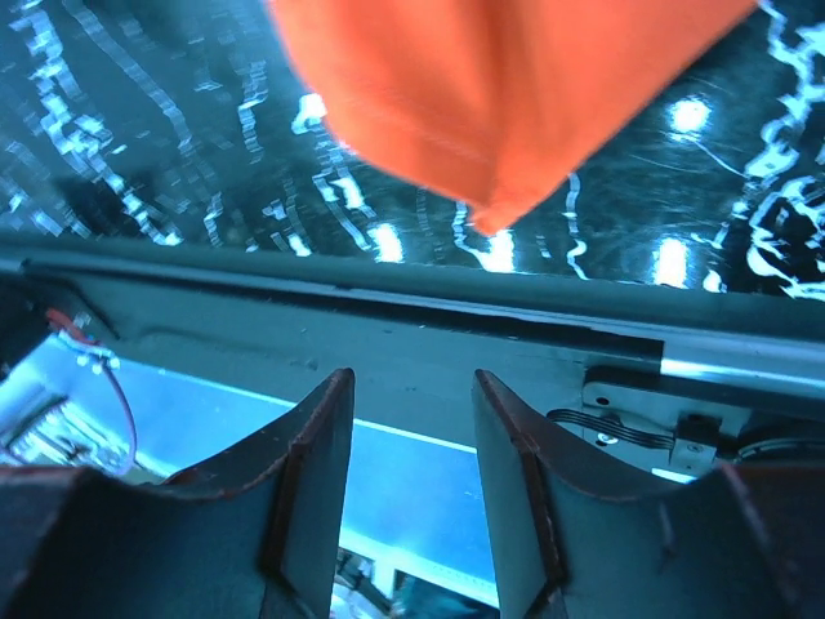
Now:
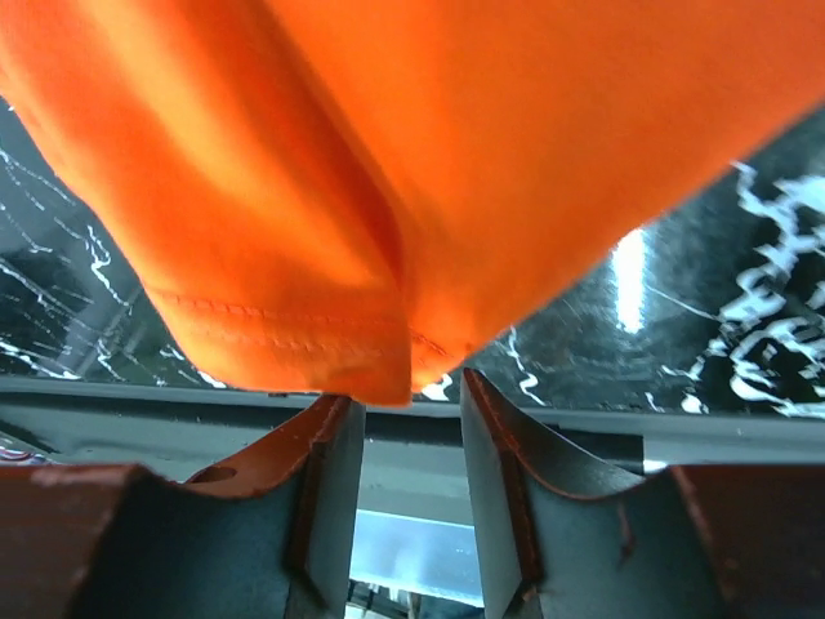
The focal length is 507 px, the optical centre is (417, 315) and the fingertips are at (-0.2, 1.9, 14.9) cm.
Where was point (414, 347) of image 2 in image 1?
[494, 186]
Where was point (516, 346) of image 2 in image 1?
[574, 204]
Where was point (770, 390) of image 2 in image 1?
[780, 263]
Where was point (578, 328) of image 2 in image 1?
[627, 184]
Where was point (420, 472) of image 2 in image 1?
[456, 371]
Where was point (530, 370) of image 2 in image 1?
[580, 235]
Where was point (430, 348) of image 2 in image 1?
[506, 192]
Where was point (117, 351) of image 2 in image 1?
[228, 207]
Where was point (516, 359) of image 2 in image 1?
[569, 221]
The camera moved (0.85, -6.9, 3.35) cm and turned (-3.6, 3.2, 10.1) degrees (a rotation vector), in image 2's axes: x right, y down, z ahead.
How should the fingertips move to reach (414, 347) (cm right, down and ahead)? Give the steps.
In image 1: (494, 186)
Lens distortion: small
Without the rotation = (494, 186) rotated by (3.6, -3.2, -10.1) degrees = (440, 143)
Parallax in y = 143 - 347 = -204 px
Pixels from centre = 143 - 315 = -172 px
Depth = (focal length * move down - pixels from centre * move ahead) / parallax = (507 * (-6.9) - (-172) * 3.35) / (-204) = (-3498.3 - (-576.2)) / (-204) = -2922.1 / (-204) = 14.3 cm
Right of the camera = (x - centre x) * depth / focal length = (414 - 417) * 14.3 / 507 = -0.1 cm
Down from the camera = (y - centre y) * depth / focal length = (347 - 315) * 14.3 / 507 = 0.9 cm
Offset = (right, down, depth) - fingertips = (-0.1, 0.9, 14.3) - (-0.2, 1.9, 14.9) = (0.1, -1.0, -0.6) cm
Between the fingers? maybe
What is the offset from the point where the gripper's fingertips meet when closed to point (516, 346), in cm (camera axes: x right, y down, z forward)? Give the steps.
In image 1: (574, 204)
Lens distortion: small
Without the rotation = (574, 204) rotated by (3.6, -3.2, -10.1) degrees = (521, 149)
Parallax in y = 149 - 346 = -197 px
Pixels from centre = 149 - 315 = -166 px
Depth = (focal length * move down - pixels from centre * move ahead) / parallax = (507 * (-6.9) - (-166) * 3.35) / (-197) = (-3498.3 - (-556.1)) / (-197) = -2942.2 / (-197) = 14.9 cm
Right of the camera = (x - centre x) * depth / focal length = (516 - 417) * 14.9 / 507 = 2.9 cm
Down from the camera = (y - centre y) * depth / focal length = (346 - 315) * 14.9 / 507 = 0.9 cm
Offset = (right, down, depth) - fingertips = (2.9, 0.9, 14.9) - (-0.2, 1.9, 14.9) = (3.1, -1.0, 0.0) cm
Between the fingers? maybe
